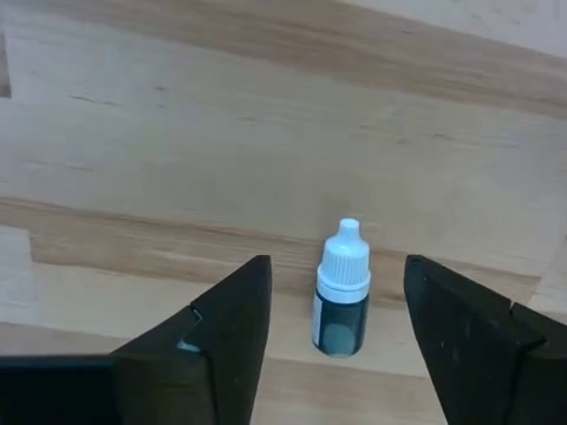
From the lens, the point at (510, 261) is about 13.6 cm away.
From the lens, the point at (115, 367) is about 3.6 cm away.
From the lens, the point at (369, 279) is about 12.7 cm away.
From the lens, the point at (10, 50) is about 11.0 cm away.
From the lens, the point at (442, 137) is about 11.7 cm away.
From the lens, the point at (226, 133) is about 11.9 cm away.
